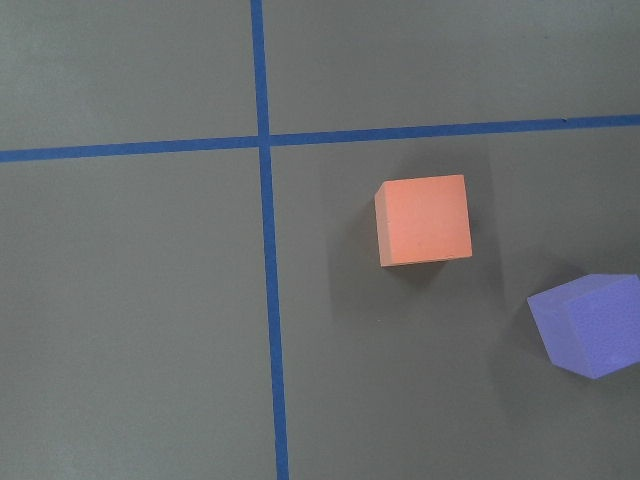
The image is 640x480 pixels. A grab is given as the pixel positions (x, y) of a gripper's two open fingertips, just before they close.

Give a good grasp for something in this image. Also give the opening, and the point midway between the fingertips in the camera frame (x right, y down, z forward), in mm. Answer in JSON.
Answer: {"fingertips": [[423, 273], [424, 172]], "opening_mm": 81, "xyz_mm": [83, -16, 372]}

